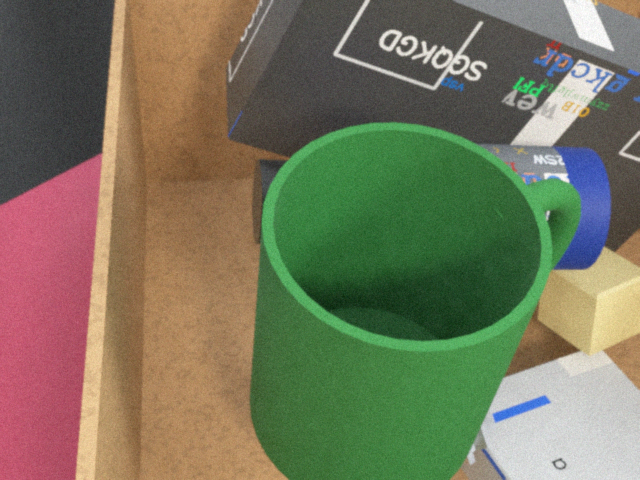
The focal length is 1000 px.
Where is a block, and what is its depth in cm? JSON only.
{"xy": [593, 303], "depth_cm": 39.2}
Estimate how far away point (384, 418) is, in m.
0.27
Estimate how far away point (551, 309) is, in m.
0.42
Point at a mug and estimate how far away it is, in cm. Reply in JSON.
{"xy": [396, 273], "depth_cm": 34.5}
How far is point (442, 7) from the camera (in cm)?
34.0
